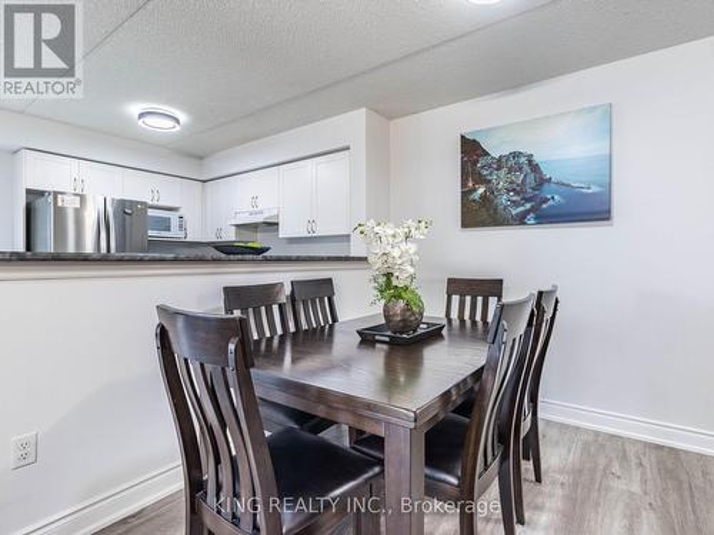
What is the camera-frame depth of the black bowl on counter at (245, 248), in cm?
237.7
